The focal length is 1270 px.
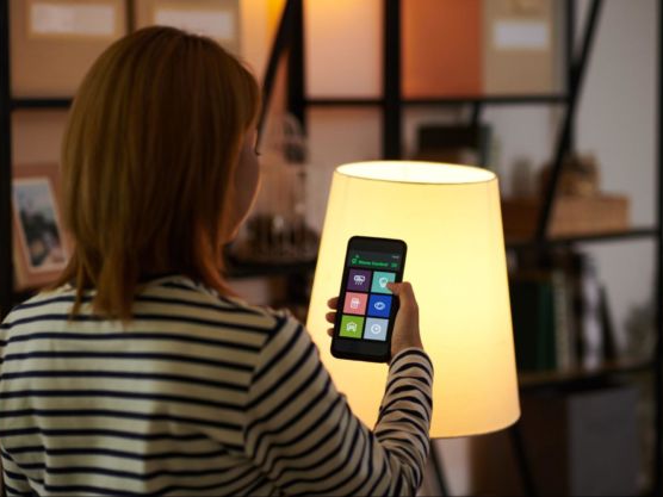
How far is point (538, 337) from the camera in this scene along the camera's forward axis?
3.42 metres

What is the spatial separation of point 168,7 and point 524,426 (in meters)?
1.59

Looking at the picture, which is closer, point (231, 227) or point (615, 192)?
point (231, 227)

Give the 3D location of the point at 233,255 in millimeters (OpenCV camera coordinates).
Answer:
(-221, 16, 2850)

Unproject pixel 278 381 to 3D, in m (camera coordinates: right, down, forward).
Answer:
(-0.05, 0.13, 1.21)

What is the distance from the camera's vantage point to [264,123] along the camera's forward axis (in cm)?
289

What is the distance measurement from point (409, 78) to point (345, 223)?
1599 mm

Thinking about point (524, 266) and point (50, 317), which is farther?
point (524, 266)

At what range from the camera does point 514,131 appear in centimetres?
366

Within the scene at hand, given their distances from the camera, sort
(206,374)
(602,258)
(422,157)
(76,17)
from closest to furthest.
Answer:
(206,374) < (76,17) < (422,157) < (602,258)

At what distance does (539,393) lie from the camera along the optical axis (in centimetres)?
349

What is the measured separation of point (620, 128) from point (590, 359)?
825mm

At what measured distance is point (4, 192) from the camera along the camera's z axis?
2294 mm

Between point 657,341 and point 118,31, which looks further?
point 657,341

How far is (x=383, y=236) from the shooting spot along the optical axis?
172cm

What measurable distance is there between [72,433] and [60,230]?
50.4 inches

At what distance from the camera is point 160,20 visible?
2.56 metres

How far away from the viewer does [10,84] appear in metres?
2.29

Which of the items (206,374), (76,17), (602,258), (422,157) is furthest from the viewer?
(602,258)

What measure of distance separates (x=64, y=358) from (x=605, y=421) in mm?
2472

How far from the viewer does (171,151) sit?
1.23 meters

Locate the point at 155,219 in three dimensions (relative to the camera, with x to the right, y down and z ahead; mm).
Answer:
(-171, -28, 1236)

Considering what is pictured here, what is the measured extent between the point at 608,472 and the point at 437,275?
1.97 metres
